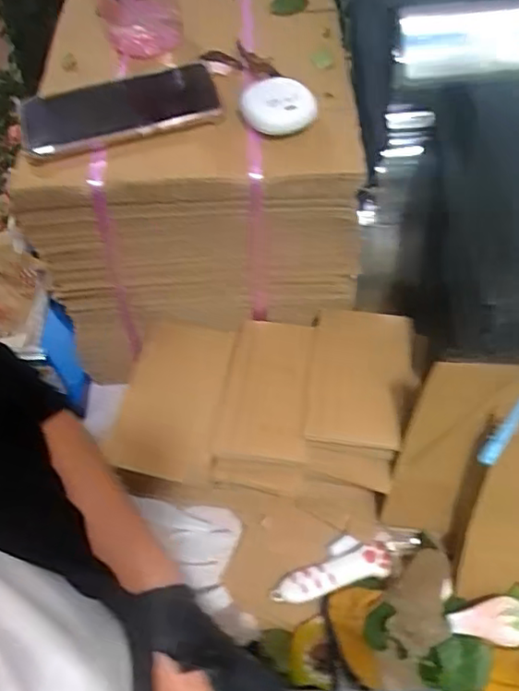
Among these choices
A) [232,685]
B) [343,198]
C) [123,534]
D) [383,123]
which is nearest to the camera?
[232,685]

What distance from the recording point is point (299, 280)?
0.558m

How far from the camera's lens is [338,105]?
49.8 centimetres

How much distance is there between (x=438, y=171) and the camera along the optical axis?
56.4cm

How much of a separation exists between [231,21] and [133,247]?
0.281 meters

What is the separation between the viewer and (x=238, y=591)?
1.846 ft

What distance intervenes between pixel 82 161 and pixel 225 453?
0.263 metres

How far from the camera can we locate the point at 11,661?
24.9 cm

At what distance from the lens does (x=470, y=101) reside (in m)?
0.468

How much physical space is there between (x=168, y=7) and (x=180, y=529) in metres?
0.486

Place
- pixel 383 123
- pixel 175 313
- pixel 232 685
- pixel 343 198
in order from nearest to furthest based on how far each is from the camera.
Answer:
pixel 232 685
pixel 343 198
pixel 383 123
pixel 175 313

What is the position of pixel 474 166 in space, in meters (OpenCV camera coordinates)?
(0.202, -0.169, 0.549)

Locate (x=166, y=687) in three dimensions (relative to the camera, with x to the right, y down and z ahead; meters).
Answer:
(-0.055, 0.202, 0.360)

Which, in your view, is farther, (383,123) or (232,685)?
(383,123)

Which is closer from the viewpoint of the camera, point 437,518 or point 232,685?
point 232,685

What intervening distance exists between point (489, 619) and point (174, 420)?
12.33 inches

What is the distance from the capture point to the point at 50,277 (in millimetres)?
539

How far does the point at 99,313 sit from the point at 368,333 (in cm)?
26.2

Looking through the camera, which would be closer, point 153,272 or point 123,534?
point 123,534

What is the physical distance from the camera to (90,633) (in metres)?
0.289

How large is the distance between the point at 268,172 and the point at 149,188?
0.308 feet

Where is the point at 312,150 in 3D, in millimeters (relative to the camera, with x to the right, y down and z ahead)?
(41, -151, 452)

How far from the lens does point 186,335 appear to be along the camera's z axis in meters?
0.577
